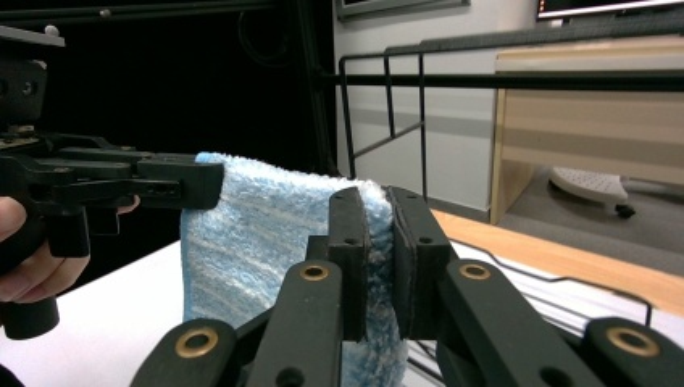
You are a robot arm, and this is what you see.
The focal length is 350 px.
The camera is separated from pixel x=242, y=228 by 16.9 centimetres.
From the viewpoint of this photo, pixel x=502, y=137 is 142.3 centimetres away.
In terms of distance to the camera, between pixel x=678, y=120 and pixel x=470, y=110 the larger belongs to pixel x=470, y=110.
